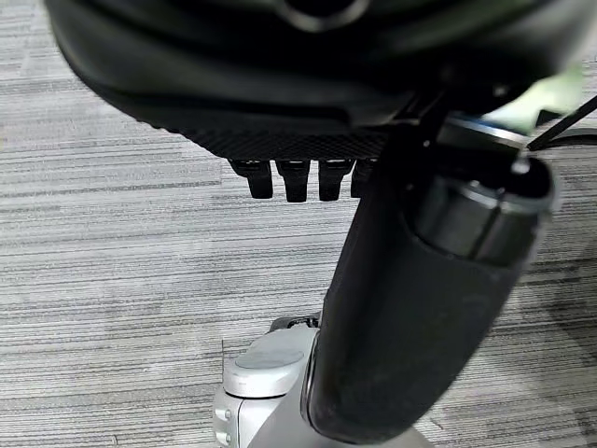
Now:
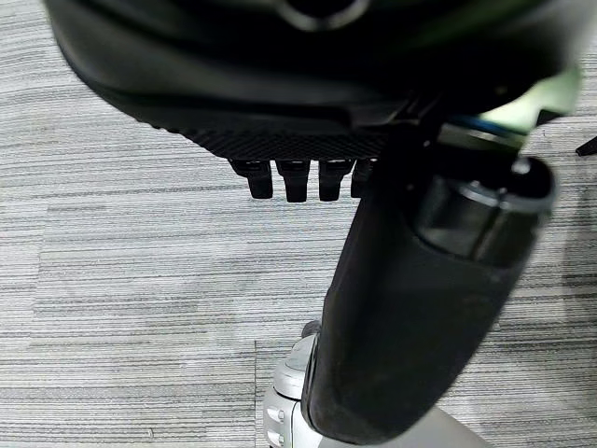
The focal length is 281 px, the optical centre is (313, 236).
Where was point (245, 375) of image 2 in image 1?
[212, 376]
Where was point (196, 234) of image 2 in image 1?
[158, 234]
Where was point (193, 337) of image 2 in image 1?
[157, 340]
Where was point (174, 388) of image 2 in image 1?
[138, 393]
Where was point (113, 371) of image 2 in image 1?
[72, 379]
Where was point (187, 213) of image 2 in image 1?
[148, 211]
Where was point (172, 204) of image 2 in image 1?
[131, 203]
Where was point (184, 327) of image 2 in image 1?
[147, 329]
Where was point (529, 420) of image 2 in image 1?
[488, 403]
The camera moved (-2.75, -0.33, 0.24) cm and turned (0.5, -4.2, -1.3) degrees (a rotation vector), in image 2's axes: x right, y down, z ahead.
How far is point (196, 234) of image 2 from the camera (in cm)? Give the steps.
Same point in image 1: (158, 234)
Lens distortion: small
Without the rotation = (158, 234) rotated by (-0.5, 4.2, 1.3) degrees = (184, 233)
Shift in x = 184 - 196 = -12 px
Pixels from centre = 184 - 313 = -129 px
Depth = (focal length × move right - pixels from centre × move ahead) / shift = (281 × (-2.75) - (-129) × 0.24) / (-12) = (-772.75 - (-30.96)) / (-12) = -741.79 / (-12) = 61.8 cm
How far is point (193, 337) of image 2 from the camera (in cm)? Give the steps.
Same point in image 1: (157, 340)
Lens distortion: small
Without the rotation = (157, 340) rotated by (-0.5, 4.2, 1.3) degrees = (180, 336)
Shift in x = 180 - 193 = -13 px
Pixels from centre = 180 - 313 = -133 px
Depth = (focal length × move right - pixels from centre × move ahead) / shift = (281 × (-2.75) - (-133) × 0.24) / (-13) = (-772.75 - (-31.92)) / (-13) = -740.83 / (-13) = 57.0 cm
